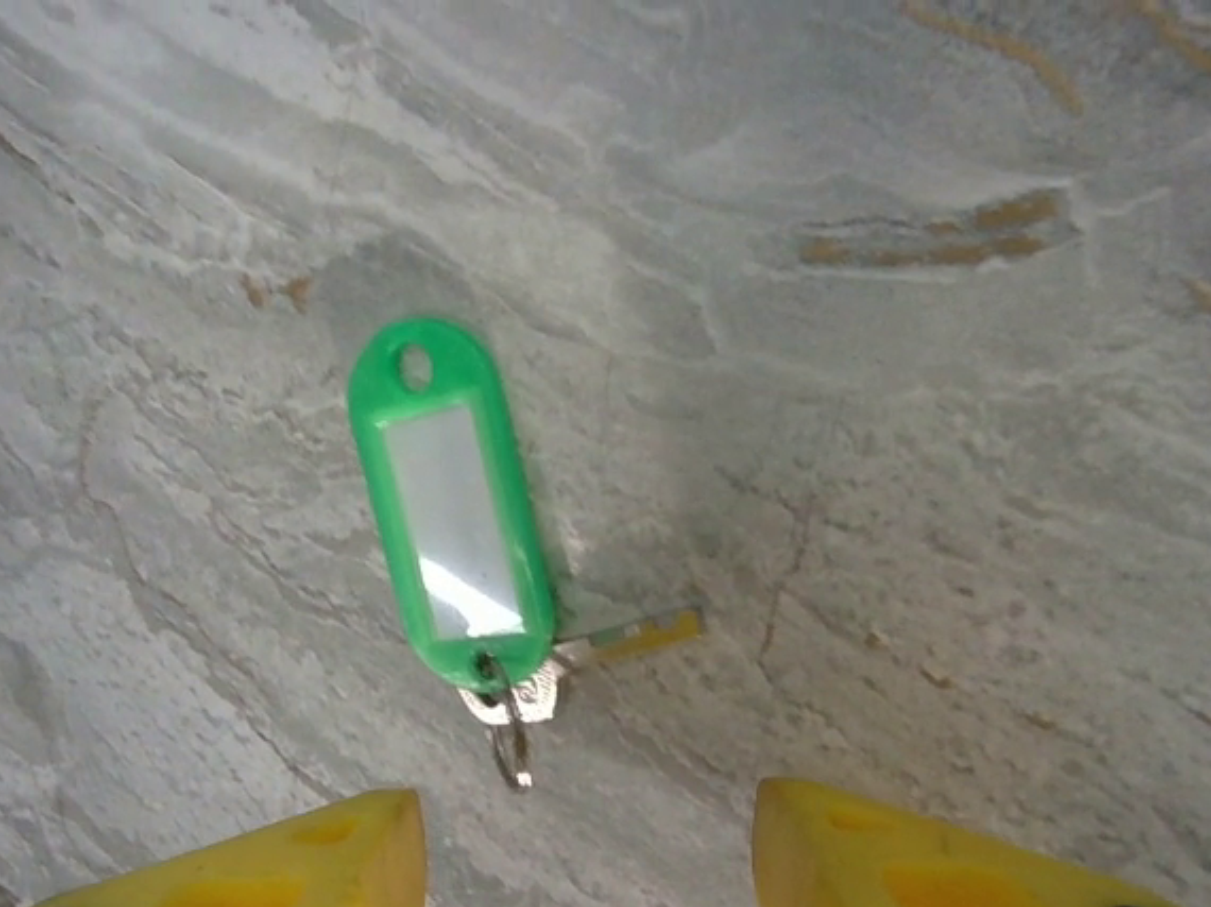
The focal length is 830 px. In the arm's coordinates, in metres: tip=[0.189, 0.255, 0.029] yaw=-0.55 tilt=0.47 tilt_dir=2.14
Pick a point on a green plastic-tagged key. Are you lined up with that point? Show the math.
Green plastic-tagged key: pixel (447, 500)
Where the gripper would land: (640, 756)
Offset right in the picture: about -0.026 m
Offset up in the picture: about 0.033 m
Picture right, in the arm's axes = (cos(yaw), sin(yaw)) = (cos(-0.55), sin(-0.55)) = (0.853, -0.523)
Picture up, in the arm's axes = (-sin(yaw), cos(yaw)) = (0.523, 0.853)
Move = offset right * picture right + offset up * picture up = -0.026 * (0.853, -0.523) + 0.033 * (0.523, 0.853) = (-0.005, 0.042) m
New position = tip + move = (0.189, 0.255) + (-0.005, 0.042) = (0.184, 0.297) m
Length of the move = sqrt((-0.005)^2 + 0.042^2) = 0.042 m
Lined up (within 0.02 m)? 0.042 >= 0.02, so no
